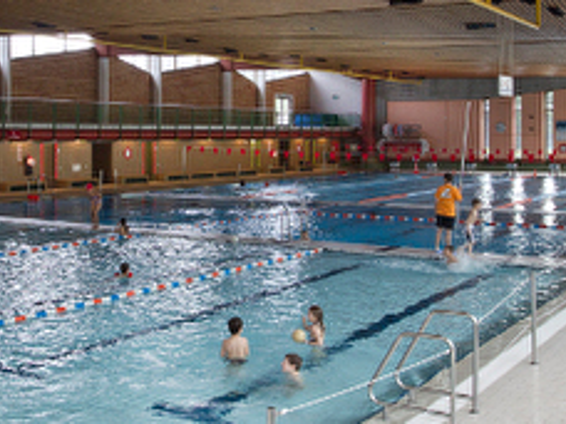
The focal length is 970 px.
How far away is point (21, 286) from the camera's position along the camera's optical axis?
514 inches

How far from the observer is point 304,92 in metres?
57.0

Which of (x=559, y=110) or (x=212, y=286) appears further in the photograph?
(x=559, y=110)

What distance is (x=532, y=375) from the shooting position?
792cm

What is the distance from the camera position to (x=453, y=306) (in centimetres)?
1191

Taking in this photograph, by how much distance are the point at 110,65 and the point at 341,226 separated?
21195 millimetres

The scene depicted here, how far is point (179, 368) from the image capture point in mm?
8599

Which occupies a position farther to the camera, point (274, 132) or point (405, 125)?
point (405, 125)

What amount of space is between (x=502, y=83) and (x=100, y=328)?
34.6ft

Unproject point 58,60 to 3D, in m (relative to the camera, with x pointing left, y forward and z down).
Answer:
(8.92, 37.69, -6.03)

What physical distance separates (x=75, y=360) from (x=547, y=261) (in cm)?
924

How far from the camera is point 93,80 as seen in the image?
39.9 meters

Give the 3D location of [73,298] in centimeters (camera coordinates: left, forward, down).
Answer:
(268, 1216, 111)

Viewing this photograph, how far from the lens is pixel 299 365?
8242 mm

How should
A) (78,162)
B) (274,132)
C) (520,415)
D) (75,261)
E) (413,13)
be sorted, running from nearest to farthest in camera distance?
(520,415) → (75,261) → (413,13) → (78,162) → (274,132)

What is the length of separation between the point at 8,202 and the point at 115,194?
508cm

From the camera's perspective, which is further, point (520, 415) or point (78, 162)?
point (78, 162)

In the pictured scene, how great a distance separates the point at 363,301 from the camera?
1224 cm

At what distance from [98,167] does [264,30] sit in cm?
1579

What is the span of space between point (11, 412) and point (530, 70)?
4207 cm

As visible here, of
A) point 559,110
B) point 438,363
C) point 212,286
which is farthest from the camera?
point 559,110

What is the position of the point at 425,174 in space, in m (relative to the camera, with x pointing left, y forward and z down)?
(-7.29, 50.99, -1.93)

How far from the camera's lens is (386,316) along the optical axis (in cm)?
1130
